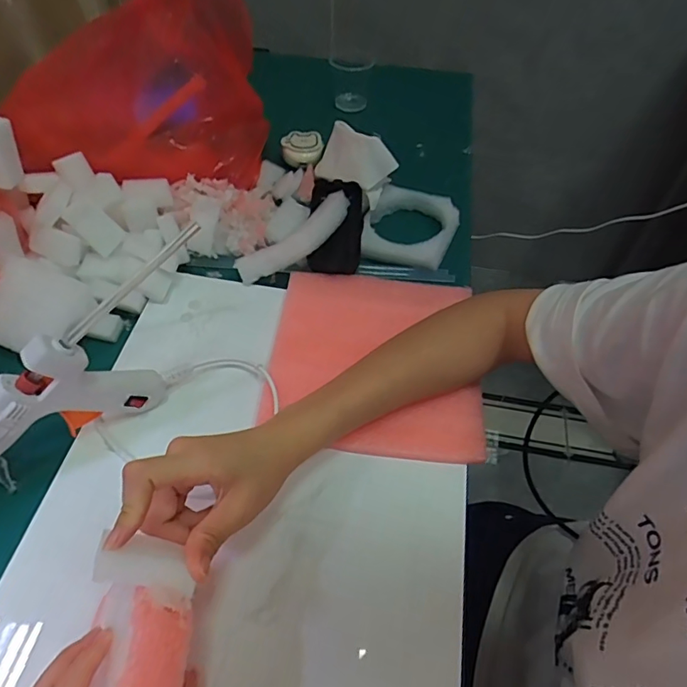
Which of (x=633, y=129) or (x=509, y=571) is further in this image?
(x=633, y=129)

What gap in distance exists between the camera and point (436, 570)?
338 millimetres

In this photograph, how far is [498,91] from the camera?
3.713 feet

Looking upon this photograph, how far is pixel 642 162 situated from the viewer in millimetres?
1208

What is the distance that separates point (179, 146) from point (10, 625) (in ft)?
1.33

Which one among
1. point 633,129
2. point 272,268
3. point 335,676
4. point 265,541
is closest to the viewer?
point 335,676

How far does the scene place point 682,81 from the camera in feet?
3.36

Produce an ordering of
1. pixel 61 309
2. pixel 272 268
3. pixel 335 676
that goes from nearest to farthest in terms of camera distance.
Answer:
pixel 335 676 < pixel 61 309 < pixel 272 268

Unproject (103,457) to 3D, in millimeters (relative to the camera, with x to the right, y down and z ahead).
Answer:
(-180, 86, 376)

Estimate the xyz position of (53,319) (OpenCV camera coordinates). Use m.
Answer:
(-0.239, -0.020, 0.413)

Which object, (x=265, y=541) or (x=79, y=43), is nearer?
(x=265, y=541)

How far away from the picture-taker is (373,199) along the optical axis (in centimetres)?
52.5

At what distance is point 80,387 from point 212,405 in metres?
0.10

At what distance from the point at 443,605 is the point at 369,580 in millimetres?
50

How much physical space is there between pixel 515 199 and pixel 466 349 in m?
1.07

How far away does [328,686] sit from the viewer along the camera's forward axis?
0.30 meters

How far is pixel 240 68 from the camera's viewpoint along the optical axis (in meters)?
0.48

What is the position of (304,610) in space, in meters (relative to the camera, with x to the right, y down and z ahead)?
(-0.025, 0.172, 0.322)

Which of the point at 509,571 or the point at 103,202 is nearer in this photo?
the point at 103,202

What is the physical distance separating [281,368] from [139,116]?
0.29 m

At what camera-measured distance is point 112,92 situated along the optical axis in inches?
18.64

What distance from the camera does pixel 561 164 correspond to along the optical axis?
1240 millimetres
